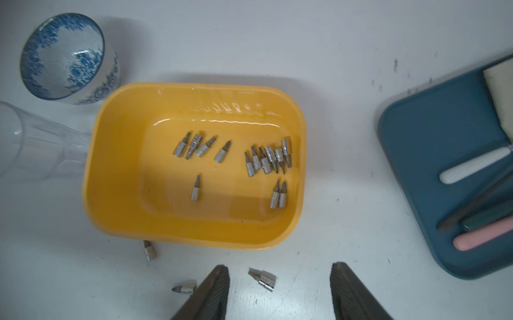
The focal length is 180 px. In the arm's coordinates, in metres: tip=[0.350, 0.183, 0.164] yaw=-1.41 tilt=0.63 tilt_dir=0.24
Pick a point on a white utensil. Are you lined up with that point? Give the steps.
White utensil: at (465, 169)
Spot straight below the gripper: (274, 233)
Error right in the image ~ 0.241 m
Error up in the image ~ 0.067 m
Image right, in the arm's axes = (cos(yaw), sin(yaw)) = (cos(-1.41), sin(-1.41)) = (0.160, -0.987)
Image up, in the arm's axes = (-sin(yaw), cos(yaw)) = (0.987, 0.160)
Move = error right * image right + error up * image up = 0.241 * (0.160, -0.987) + 0.067 * (0.987, 0.160) = (0.105, -0.227) m
Target = tip + move = (0.350, 0.183) + (0.105, -0.227) = (0.455, -0.044) m
Length of the move = sqrt(0.105**2 + (-0.227)**2) = 0.250 m
Lined up (within 0.02 m)? 0.250 >= 0.02, so no
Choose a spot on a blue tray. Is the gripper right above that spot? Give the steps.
Blue tray: at (437, 128)
Spot straight below the gripper: (274, 233)
Error right in the image ~ 0.226 m
Error up in the image ~ 0.123 m
Image right, in the arm's axes = (cos(yaw), sin(yaw)) = (cos(-1.41), sin(-1.41)) = (0.160, -0.987)
Image up, in the arm's axes = (-sin(yaw), cos(yaw)) = (0.987, 0.160)
Move = error right * image right + error up * image up = 0.226 * (0.160, -0.987) + 0.123 * (0.987, 0.160) = (0.158, -0.203) m
Target = tip + move = (0.350, 0.183) + (0.158, -0.203) = (0.508, -0.020) m
Length of the move = sqrt(0.158**2 + (-0.203)**2) = 0.257 m
Lined up (within 0.02 m)? 0.257 >= 0.02, so no
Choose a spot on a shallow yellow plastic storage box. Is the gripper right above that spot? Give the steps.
Shallow yellow plastic storage box: at (138, 180)
Spot straight below the gripper: (274, 233)
Error right in the image ~ -0.199 m
Error up in the image ~ 0.056 m
Image right, in the arm's axes = (cos(yaw), sin(yaw)) = (cos(-1.41), sin(-1.41)) = (0.160, -0.987)
Image up, in the arm's axes = (-sin(yaw), cos(yaw)) = (0.987, 0.160)
Move = error right * image right + error up * image up = -0.199 * (0.160, -0.987) + 0.056 * (0.987, 0.160) = (0.023, 0.205) m
Target = tip + move = (0.350, 0.183) + (0.023, 0.205) = (0.373, 0.388) m
Length of the move = sqrt(0.023**2 + 0.205**2) = 0.206 m
Lined up (within 0.02 m)? 0.206 >= 0.02, so no
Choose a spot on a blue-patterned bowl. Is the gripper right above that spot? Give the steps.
Blue-patterned bowl: at (68, 63)
Spot straight below the gripper: (274, 233)
Error right in the image ~ -0.313 m
Error up in the image ~ 0.221 m
Image right, in the arm's axes = (cos(yaw), sin(yaw)) = (cos(-1.41), sin(-1.41)) = (0.160, -0.987)
Image up, in the arm's axes = (-sin(yaw), cos(yaw)) = (0.987, 0.160)
Move = error right * image right + error up * image up = -0.313 * (0.160, -0.987) + 0.221 * (0.987, 0.160) = (0.168, 0.344) m
Target = tip + move = (0.350, 0.183) + (0.168, 0.344) = (0.518, 0.527) m
Length of the move = sqrt(0.168**2 + 0.344**2) = 0.383 m
Lined up (within 0.02 m)? 0.383 >= 0.02, so no
